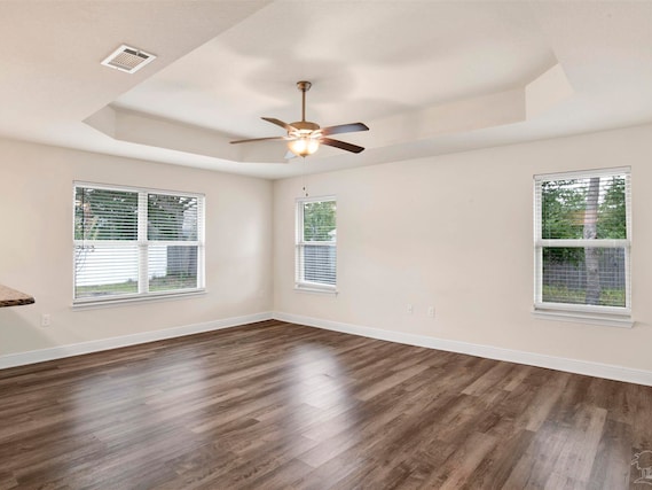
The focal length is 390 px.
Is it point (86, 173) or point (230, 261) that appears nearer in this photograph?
point (86, 173)

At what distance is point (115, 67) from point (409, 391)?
3388mm

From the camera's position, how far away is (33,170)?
14.5ft

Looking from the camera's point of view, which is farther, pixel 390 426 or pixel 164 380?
pixel 164 380

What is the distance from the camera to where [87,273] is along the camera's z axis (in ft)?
16.0

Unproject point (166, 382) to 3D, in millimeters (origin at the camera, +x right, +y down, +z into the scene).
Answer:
(-1515, 1310, 3762)

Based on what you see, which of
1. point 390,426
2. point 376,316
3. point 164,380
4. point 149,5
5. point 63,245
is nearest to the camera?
point 149,5

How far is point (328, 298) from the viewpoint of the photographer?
623cm

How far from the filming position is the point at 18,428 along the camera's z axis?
111 inches

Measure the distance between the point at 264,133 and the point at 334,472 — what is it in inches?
158

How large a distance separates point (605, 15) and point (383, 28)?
4.06 feet

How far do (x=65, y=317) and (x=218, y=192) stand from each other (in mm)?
2644

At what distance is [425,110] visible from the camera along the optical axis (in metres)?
4.27

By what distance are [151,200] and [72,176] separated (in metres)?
1.00

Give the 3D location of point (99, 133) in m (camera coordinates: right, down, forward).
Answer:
(-2.33, -1.14, 4.07)

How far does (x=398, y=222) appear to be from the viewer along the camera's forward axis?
5.42 metres

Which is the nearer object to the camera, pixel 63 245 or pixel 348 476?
pixel 348 476

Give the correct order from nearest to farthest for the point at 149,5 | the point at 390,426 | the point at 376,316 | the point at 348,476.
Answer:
the point at 149,5 → the point at 348,476 → the point at 390,426 → the point at 376,316

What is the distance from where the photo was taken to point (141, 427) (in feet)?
9.32

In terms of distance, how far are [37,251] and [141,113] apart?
6.42ft

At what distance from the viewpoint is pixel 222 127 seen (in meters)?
4.89

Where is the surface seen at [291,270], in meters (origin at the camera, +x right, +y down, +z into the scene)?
(-0.59, 0.43, 6.76)

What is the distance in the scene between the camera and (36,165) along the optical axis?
4.44 metres
